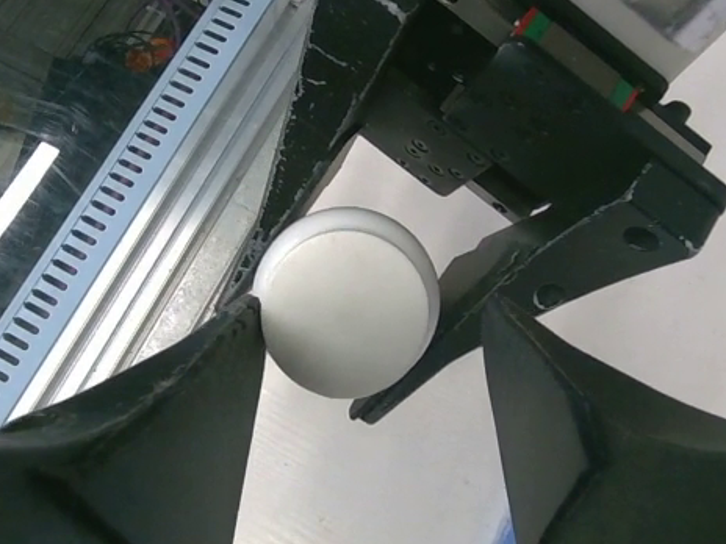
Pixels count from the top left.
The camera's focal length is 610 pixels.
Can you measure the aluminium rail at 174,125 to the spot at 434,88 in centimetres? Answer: The distance is about 29.0 centimeters.
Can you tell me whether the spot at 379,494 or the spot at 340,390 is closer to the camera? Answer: Pretty sure it's the spot at 340,390.
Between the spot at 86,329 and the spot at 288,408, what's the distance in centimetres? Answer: roughly 13.6 centimeters
